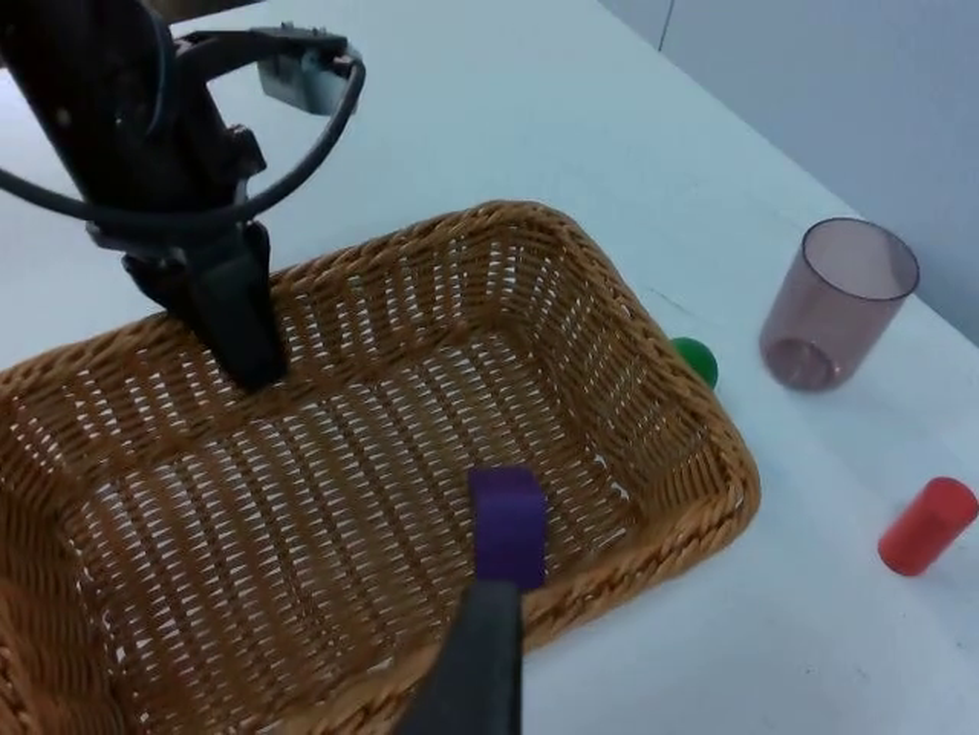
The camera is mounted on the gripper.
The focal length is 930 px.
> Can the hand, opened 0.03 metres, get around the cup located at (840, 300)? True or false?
False
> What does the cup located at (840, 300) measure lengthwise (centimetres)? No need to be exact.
11 centimetres
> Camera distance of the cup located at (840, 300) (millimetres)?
551 millimetres
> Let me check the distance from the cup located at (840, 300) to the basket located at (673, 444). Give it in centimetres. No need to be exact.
16 centimetres
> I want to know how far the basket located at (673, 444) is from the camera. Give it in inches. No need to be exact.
18 inches
